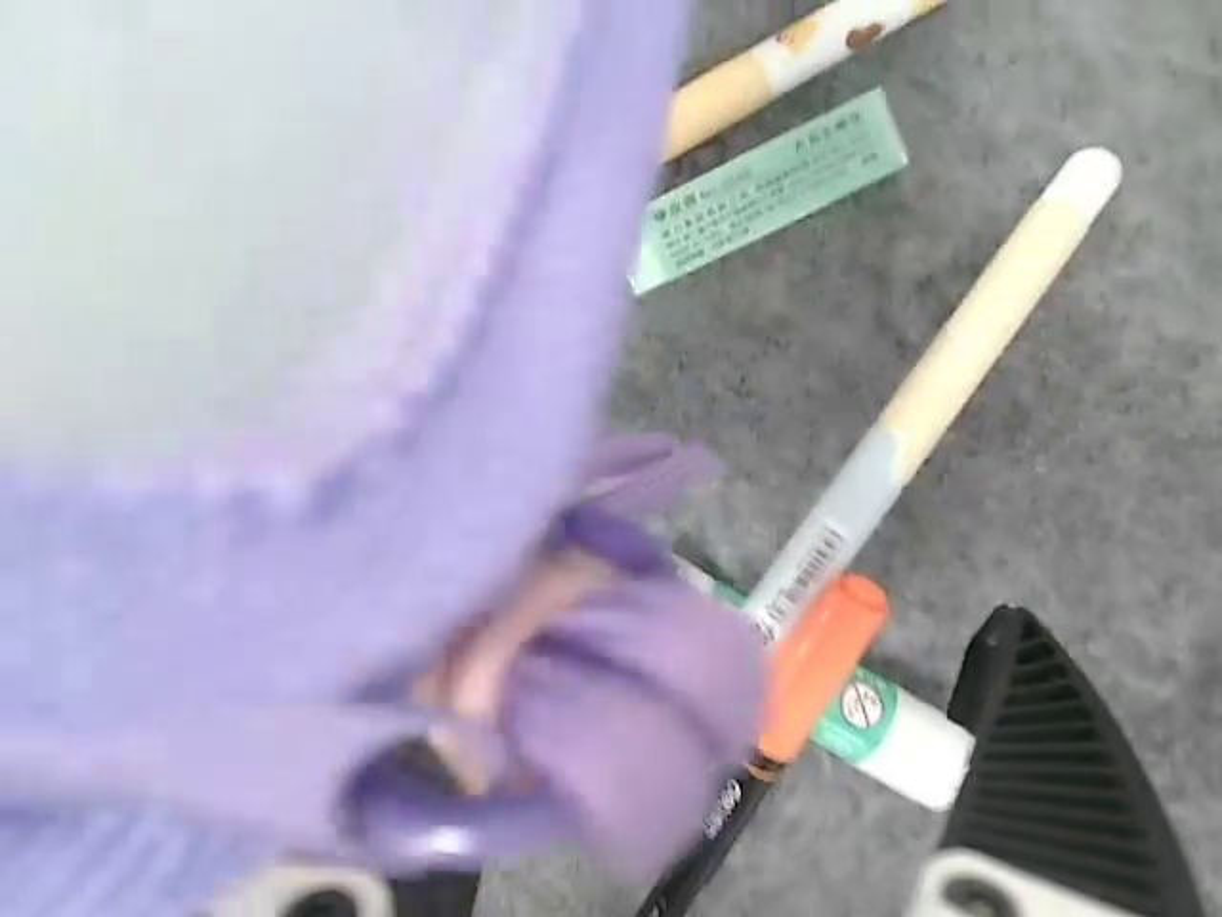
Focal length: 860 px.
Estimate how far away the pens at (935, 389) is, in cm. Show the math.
Real size ≈ 1.3 cm
Edge pixels: (909, 370), (961, 409)
Apparent size = √((961 - 909)² + (409 - 370)²) = 65 px
Distance from the camera = focal length · real size / apparent size = 860 · 1.3 / 65 = 17.2 cm
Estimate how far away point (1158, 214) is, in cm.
18.4
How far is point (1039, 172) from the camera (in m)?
0.184
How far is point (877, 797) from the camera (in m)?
0.202
